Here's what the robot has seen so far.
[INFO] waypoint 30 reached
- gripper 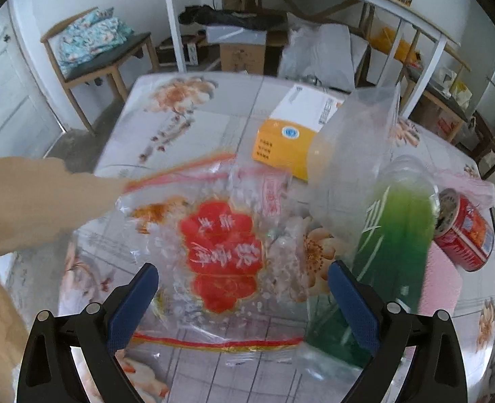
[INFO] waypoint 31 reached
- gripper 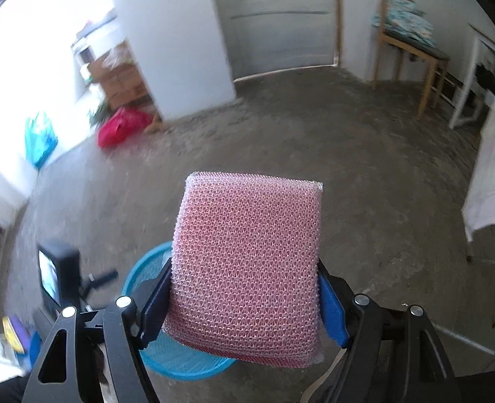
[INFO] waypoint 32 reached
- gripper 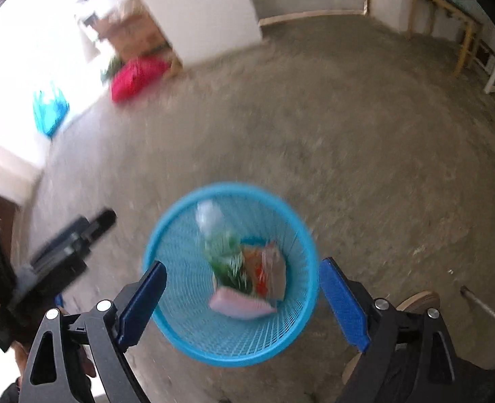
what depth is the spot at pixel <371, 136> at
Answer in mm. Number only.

422

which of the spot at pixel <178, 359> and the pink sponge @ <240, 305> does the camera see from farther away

spot at pixel <178, 359>

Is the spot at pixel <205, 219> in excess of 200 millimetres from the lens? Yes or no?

yes

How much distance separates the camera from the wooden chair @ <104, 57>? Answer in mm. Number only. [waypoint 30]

587

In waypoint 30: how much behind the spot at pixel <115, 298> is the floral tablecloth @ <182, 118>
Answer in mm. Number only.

160

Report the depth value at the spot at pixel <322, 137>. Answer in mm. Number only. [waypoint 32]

450

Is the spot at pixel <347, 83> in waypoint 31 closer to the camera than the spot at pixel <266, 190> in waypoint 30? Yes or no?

no

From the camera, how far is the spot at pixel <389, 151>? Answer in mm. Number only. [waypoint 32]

402

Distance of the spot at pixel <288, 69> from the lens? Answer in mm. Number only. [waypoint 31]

1165

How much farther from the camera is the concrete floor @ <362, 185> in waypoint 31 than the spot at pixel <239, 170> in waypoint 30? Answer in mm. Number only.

402

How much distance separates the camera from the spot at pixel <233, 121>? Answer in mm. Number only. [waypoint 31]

862

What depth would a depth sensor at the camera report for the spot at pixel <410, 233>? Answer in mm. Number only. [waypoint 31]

477

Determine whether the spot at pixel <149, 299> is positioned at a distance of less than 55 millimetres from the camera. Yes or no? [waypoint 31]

no

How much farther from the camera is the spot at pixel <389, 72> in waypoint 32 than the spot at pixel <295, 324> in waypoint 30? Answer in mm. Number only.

342

